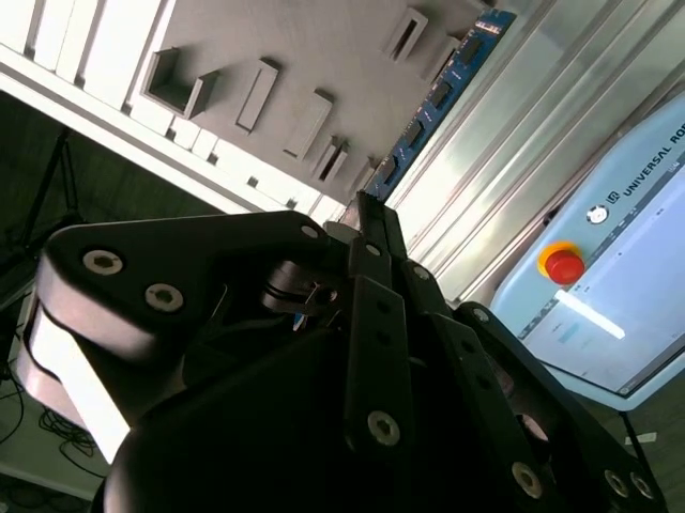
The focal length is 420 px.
What is the distance between the camera and the surface at (603, 233)?
Answer:
Roughly 36.0 centimeters.
Taking depth into account, what's the distance between the surface at (248, 204) and the surface at (581, 261)?
Answer:
Roughly 29.4 centimeters in a straight line.
For the surface at (505, 402) and the surface at (581, 261), which is farther from the camera?
Answer:
The surface at (581, 261) is the more distant one.
Tell me if the surface at (285, 387) is beyond 3 centimeters from the camera. Write 1 for yes and 0 for no.
Answer:
1
What's the distance between the surface at (505, 402) and the surface at (158, 189)?
Answer:
Just about 131.0 centimeters.
